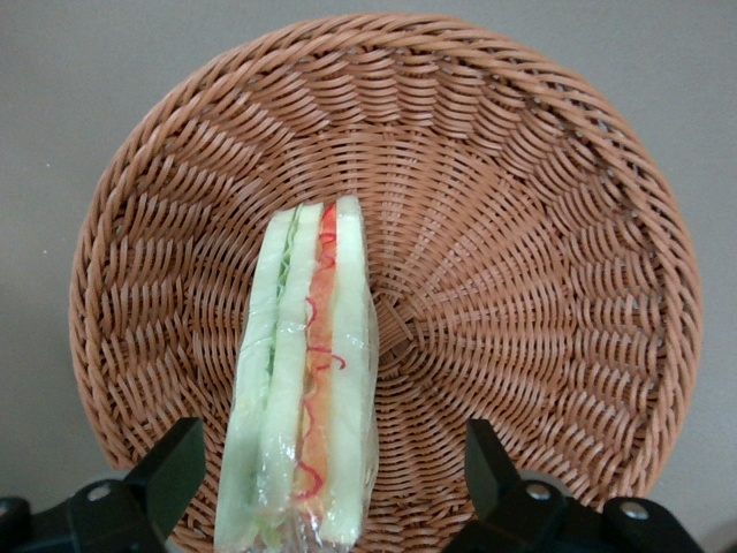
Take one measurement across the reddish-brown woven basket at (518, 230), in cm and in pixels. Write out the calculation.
Real size ≈ 28.6 cm
Opposite edges: (71, 283), (699, 283)
Apparent size = 699 - 71 = 628 px
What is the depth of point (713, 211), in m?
0.244
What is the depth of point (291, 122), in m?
0.223
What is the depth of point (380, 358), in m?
0.250
